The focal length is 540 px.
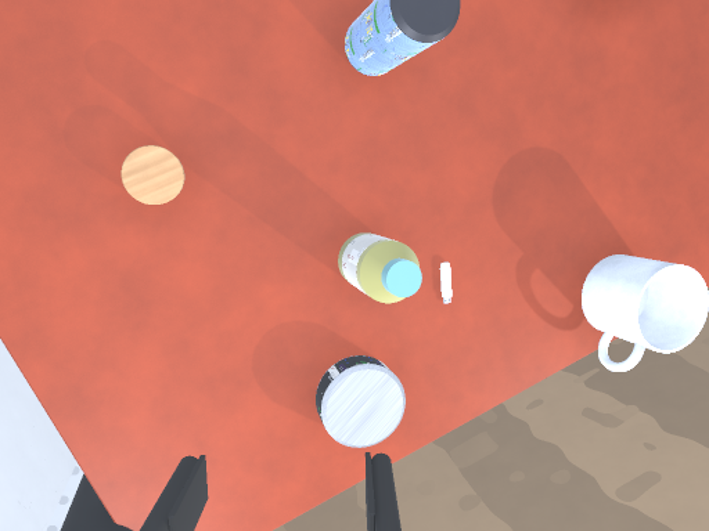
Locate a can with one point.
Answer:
(398, 32)

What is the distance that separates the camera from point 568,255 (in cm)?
59.3

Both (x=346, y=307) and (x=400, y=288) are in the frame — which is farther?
(x=346, y=307)

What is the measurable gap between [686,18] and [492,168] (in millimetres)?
281

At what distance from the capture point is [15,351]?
459 mm

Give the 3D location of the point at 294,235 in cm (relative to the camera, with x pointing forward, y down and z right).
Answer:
(50.8, -2.8, -5.7)

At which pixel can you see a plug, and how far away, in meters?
(446, 282), 0.550 meters

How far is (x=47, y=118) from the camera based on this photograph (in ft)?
1.441

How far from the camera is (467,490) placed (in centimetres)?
91.6

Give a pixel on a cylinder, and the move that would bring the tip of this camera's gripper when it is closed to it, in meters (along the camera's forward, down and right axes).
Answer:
(153, 174), offset (0.295, -0.134, -0.148)

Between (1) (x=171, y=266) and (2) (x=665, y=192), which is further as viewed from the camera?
(2) (x=665, y=192)

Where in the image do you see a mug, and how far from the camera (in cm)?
[659,307], 60.8 cm

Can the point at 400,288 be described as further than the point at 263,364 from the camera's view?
No

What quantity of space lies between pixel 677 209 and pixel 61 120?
25.36 inches

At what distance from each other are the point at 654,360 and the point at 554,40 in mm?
749

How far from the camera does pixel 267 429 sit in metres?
0.529

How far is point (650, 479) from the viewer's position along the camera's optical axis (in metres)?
0.793

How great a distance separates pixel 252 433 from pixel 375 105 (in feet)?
1.111

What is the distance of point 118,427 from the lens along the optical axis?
0.491m

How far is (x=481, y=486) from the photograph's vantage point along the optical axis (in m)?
0.912

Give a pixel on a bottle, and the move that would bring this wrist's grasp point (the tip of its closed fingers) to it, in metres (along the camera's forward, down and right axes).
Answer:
[380,267], offset (0.286, -0.057, 0.040)

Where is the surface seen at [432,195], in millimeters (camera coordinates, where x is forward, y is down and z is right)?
(539, -70, 78)
